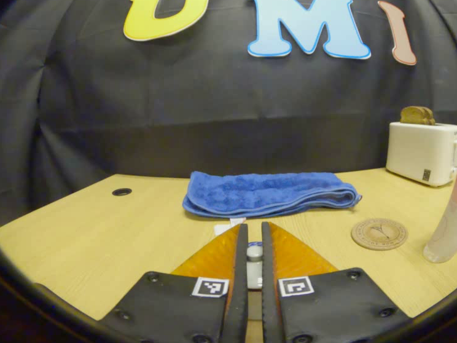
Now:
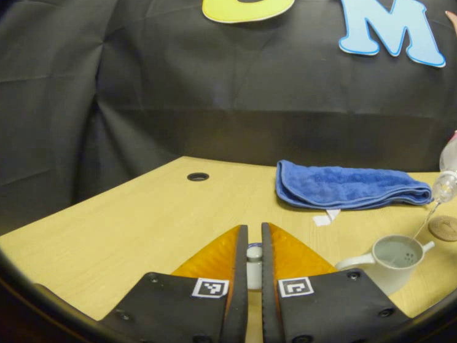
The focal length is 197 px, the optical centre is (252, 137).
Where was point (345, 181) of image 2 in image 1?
[257, 188]
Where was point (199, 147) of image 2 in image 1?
[126, 164]
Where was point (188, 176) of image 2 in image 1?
[113, 192]
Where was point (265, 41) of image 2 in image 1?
[175, 55]
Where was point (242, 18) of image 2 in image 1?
[155, 35]
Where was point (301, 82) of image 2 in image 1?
[210, 92]
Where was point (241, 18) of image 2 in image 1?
[154, 34]
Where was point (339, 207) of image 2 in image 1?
[244, 215]
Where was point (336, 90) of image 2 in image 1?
[246, 96]
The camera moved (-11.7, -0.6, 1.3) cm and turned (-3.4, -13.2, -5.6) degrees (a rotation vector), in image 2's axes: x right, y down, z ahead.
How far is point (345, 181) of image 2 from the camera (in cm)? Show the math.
In image 1: (257, 188)
Lens distortion: too large to triangulate
Depth by eye ≈ 41.2 cm
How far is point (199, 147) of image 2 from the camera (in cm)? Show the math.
In image 1: (126, 164)
Lens distortion: too large to triangulate
Depth by eye ≈ 64.7 cm
